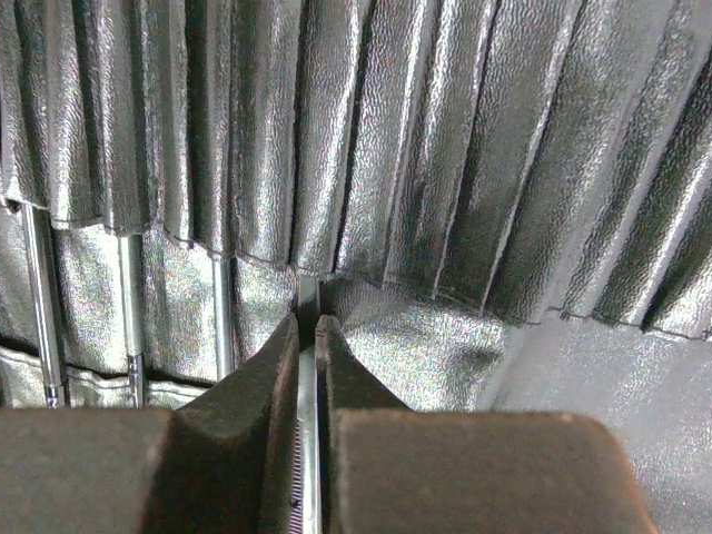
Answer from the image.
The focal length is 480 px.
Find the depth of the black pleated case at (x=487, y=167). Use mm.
About 114 mm

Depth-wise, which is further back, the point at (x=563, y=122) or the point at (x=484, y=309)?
The point at (x=484, y=309)

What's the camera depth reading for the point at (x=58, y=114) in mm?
About 116 mm

